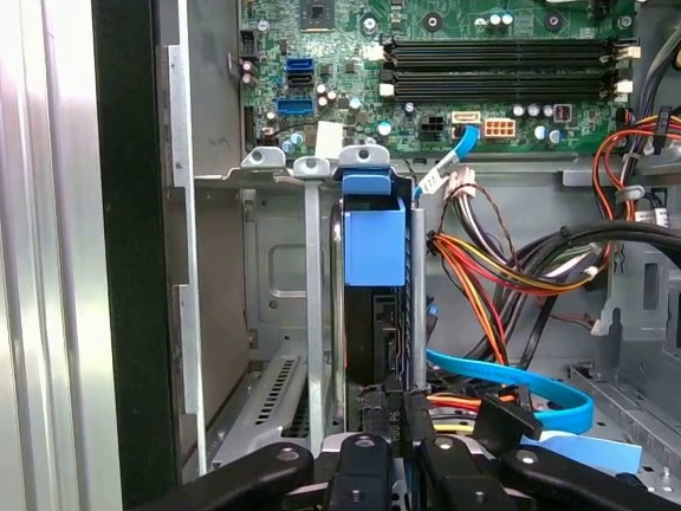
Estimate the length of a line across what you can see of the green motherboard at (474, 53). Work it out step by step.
True span ~ 23.0 cm
Edge pixels: (241, 53), (613, 53)
Span in the image = 613 - 241 = 372 px
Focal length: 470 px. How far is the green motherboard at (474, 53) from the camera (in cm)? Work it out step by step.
Depth = focal length * true span / span in the image = 470 * 23.0 / 372 = 29.1 cm
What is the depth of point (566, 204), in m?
0.31
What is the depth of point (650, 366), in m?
0.28
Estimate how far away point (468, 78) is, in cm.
29.0
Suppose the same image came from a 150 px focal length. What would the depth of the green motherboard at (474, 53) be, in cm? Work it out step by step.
Depth = focal length * true span / span in the image = 150 * 23.0 / 372 = 9.3 cm
